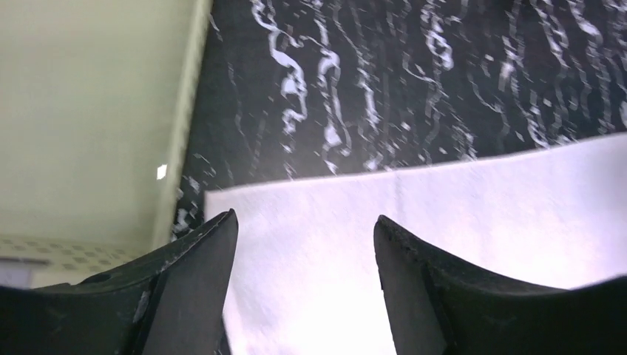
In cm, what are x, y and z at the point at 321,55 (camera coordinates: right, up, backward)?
(1.3, 12.2, -31.1)

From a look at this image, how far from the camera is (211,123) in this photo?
0.929 ft

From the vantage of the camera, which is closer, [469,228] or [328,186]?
[328,186]

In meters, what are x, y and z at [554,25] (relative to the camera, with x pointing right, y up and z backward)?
(0.299, 0.187, -0.381)

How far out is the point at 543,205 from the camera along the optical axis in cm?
35.7

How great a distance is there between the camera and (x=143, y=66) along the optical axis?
27.0 centimetres

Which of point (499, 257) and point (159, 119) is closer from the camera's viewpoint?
point (159, 119)

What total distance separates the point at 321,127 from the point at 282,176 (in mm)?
60

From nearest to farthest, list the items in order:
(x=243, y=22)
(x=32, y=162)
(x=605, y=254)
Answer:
(x=32, y=162)
(x=243, y=22)
(x=605, y=254)

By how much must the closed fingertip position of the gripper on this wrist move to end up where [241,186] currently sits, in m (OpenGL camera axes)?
(-0.057, 0.014, -0.136)

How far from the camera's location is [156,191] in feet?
0.872

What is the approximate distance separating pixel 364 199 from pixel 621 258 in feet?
1.095

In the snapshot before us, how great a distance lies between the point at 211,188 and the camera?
0.915ft

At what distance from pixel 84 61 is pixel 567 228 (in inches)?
20.34

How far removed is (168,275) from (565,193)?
0.439 metres

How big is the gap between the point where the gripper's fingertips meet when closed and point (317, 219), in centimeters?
15.0

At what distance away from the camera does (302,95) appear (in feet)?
0.997

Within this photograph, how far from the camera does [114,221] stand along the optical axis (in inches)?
10.11

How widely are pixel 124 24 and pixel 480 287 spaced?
32.0cm

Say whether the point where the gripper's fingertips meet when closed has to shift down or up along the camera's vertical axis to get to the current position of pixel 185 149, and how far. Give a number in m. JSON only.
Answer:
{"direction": "up", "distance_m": 0.045}

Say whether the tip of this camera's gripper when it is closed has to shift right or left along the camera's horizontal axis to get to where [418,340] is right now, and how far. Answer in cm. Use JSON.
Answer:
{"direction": "right", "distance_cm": 3.2}

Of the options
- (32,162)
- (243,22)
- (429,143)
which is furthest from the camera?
(429,143)

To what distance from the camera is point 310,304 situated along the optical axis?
0.291 m

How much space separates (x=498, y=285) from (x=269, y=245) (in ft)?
0.767

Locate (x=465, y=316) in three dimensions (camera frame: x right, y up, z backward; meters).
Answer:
(0.030, -0.026, -0.060)

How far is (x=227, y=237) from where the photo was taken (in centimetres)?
13.7

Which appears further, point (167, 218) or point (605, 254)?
point (605, 254)
